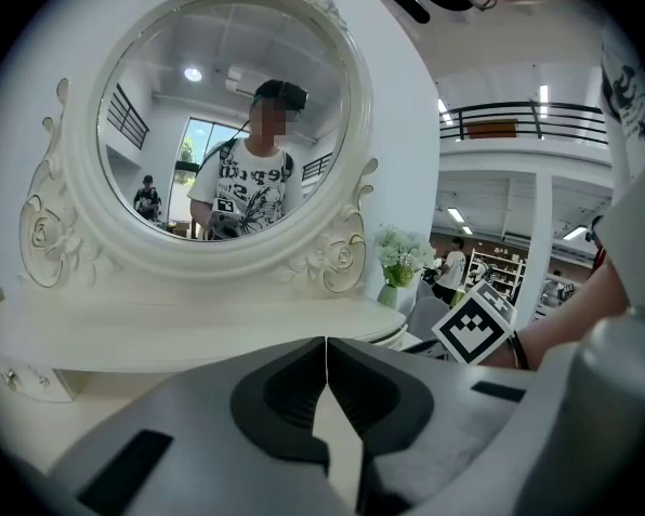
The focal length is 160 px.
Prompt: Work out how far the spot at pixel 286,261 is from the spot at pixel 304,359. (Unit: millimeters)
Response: 206

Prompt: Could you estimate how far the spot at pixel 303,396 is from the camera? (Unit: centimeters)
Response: 7.5

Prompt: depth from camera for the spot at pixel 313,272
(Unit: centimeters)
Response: 30.6

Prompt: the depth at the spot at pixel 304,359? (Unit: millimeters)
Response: 78

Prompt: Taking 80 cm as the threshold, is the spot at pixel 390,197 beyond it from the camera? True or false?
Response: False

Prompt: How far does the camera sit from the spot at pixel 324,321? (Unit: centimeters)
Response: 25.9

